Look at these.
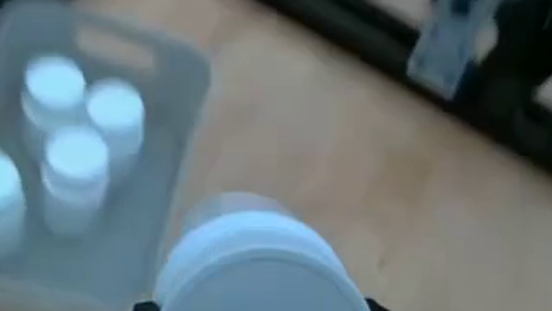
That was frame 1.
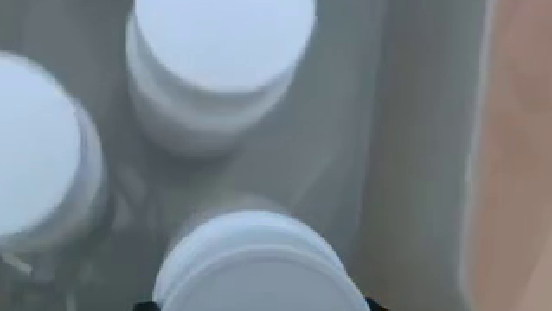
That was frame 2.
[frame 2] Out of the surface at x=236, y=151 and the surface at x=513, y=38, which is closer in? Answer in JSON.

{"result": "surface at x=236, y=151"}

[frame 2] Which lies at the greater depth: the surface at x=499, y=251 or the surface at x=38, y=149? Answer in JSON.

{"result": "surface at x=499, y=251"}

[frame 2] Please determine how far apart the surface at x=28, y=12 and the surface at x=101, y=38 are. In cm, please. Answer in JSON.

{"result_cm": 2.3}

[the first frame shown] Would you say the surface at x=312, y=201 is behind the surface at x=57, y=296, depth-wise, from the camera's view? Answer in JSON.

{"result": true}

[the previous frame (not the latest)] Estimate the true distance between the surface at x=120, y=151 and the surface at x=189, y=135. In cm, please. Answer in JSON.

{"result_cm": 6.7}

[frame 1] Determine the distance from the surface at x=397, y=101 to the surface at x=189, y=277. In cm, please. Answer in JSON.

{"result_cm": 46.4}

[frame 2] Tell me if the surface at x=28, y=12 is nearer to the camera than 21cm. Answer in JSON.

{"result": true}

